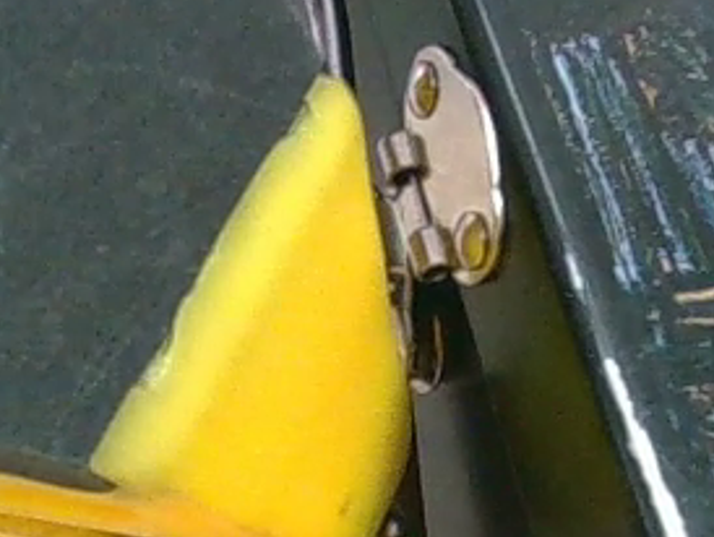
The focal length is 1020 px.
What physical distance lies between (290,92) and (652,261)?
0.111 feet

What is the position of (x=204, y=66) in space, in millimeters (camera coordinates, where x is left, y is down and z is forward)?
(10, -13, 66)

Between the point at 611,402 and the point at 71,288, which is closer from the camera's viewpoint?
the point at 71,288

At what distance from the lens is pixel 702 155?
9.3 centimetres

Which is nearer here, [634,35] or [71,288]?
[71,288]

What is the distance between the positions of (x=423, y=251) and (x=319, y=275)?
2.6 cm

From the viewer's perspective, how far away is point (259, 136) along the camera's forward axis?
68 millimetres

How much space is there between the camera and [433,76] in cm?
10.0

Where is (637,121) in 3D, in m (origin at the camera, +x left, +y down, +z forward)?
(-0.025, -0.013, 0.093)

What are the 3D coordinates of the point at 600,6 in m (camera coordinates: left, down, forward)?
(-0.023, -0.024, 0.101)

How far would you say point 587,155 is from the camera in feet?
0.294

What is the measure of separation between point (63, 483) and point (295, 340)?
0.066 ft

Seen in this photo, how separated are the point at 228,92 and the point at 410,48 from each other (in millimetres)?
45

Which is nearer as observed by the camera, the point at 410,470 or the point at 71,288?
the point at 71,288

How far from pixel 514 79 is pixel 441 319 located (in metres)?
0.023

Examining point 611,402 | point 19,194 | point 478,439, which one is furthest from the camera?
point 478,439

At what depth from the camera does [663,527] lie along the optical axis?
73 mm

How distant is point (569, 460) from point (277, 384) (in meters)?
0.028

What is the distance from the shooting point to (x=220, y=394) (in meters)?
0.062

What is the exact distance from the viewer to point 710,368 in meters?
0.081

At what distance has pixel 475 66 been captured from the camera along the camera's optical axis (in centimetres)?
9.5

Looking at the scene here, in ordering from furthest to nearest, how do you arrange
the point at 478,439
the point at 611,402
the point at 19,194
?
1. the point at 478,439
2. the point at 611,402
3. the point at 19,194

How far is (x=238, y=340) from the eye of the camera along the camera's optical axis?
6.3 cm
